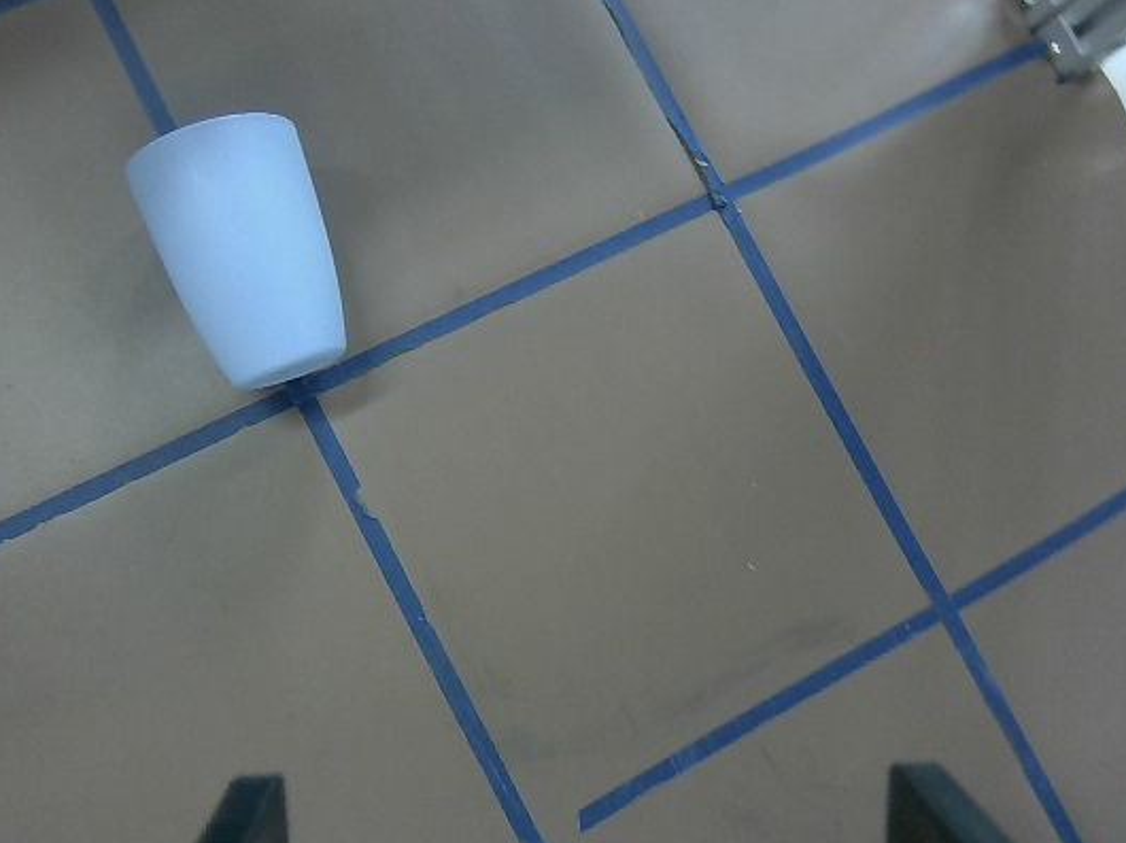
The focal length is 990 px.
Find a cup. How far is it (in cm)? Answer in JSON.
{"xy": [222, 190], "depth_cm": 41.4}
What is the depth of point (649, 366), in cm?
50.1
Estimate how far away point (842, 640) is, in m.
0.49
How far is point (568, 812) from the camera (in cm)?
46.7
